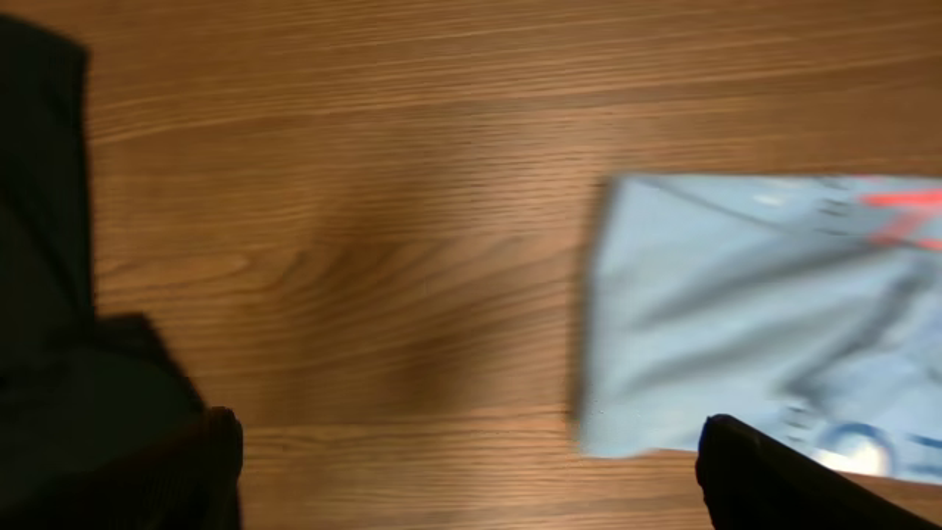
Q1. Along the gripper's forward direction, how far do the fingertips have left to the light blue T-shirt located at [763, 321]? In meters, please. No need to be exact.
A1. 0.20 meters

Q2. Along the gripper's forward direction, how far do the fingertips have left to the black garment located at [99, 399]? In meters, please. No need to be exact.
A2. 0.17 meters

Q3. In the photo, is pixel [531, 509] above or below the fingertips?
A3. Below

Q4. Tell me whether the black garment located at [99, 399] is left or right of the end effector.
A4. Left

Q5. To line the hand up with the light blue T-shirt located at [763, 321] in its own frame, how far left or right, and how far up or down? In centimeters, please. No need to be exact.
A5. Right: 20 centimeters; down: 10 centimeters

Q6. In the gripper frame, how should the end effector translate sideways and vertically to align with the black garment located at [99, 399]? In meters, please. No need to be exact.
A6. Left: 0.25 meters; down: 0.15 meters

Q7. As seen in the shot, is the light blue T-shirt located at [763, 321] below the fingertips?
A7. No

